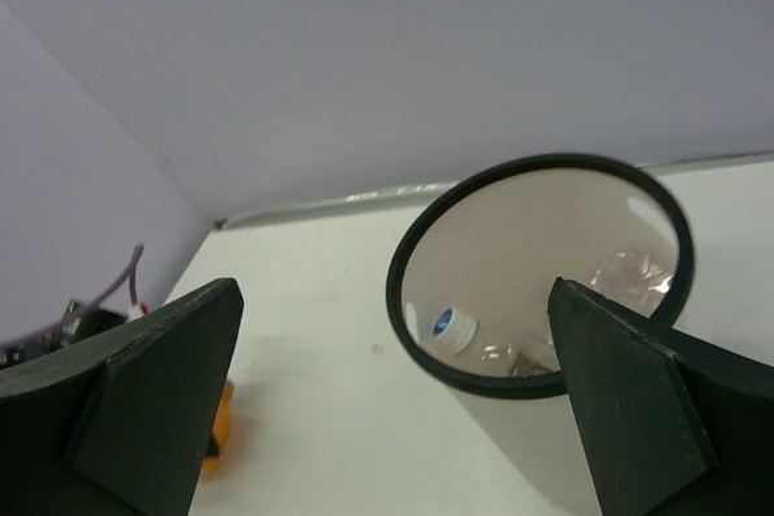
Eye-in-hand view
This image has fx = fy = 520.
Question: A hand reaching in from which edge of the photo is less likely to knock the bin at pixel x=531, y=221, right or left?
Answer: left

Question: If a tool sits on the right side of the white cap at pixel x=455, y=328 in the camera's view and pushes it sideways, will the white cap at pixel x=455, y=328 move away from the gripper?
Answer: no

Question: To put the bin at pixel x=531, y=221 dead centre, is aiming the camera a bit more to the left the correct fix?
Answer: no

